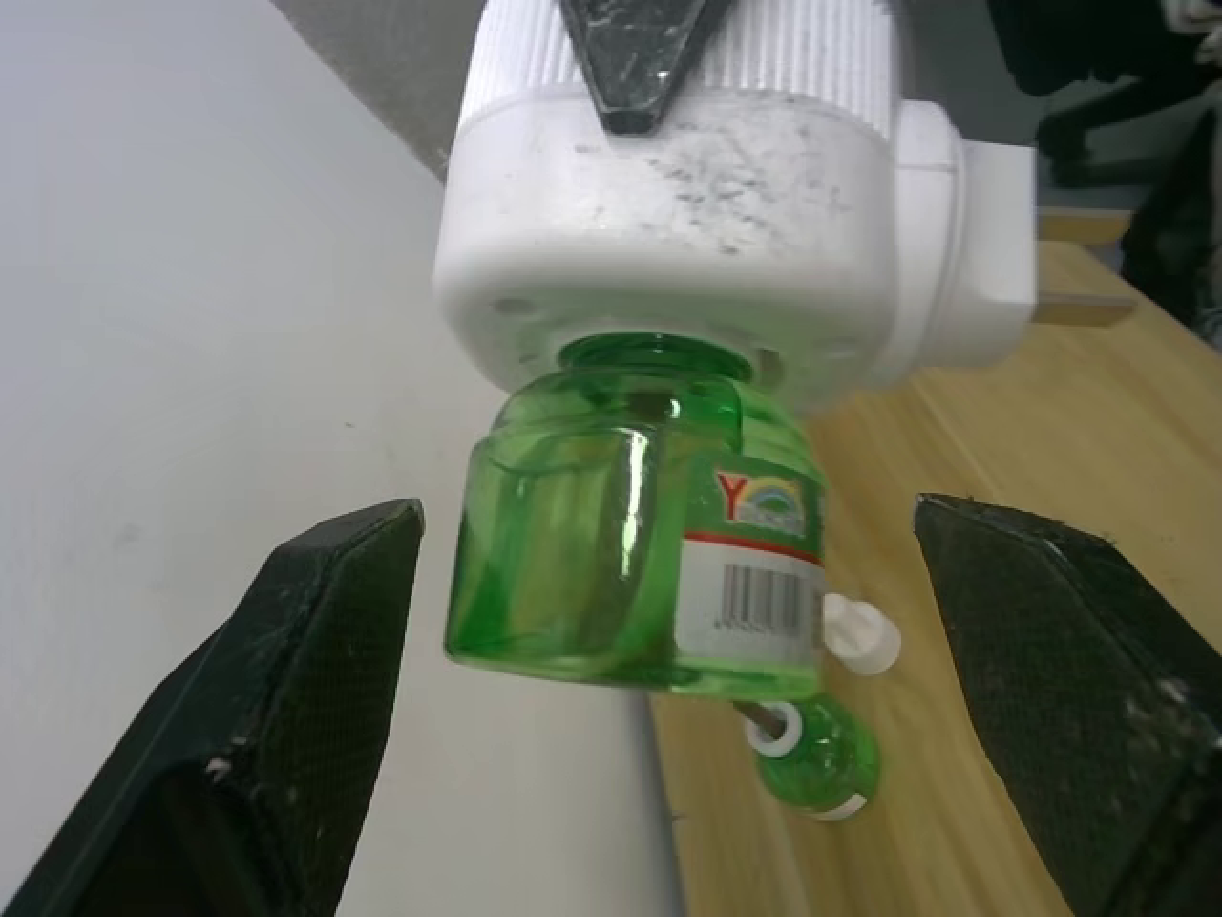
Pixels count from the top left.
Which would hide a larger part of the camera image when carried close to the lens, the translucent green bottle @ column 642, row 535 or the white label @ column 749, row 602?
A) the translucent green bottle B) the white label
A

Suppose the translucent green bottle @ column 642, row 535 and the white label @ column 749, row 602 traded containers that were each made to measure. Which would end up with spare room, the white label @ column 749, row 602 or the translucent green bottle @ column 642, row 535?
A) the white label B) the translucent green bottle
A

